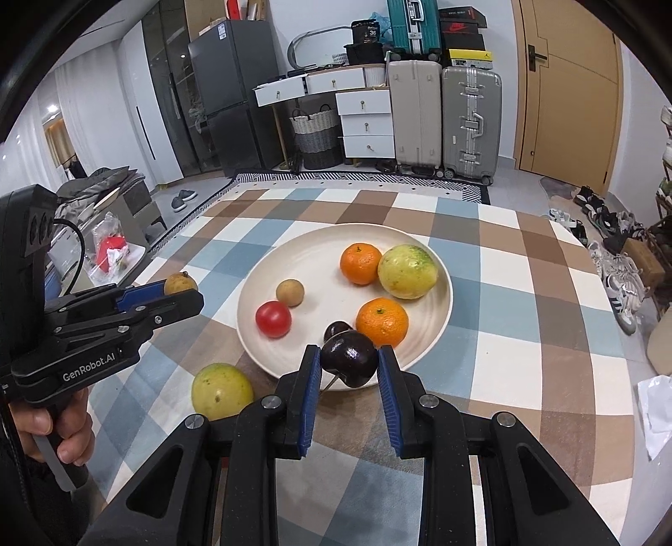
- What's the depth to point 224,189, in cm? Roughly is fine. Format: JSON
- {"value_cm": 204}
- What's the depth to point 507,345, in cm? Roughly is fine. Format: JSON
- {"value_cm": 21}
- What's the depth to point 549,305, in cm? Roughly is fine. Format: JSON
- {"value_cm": 23}
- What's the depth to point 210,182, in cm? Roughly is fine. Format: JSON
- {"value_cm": 233}
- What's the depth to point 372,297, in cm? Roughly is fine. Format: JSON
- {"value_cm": 27}
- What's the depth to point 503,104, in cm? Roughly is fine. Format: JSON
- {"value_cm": 136}
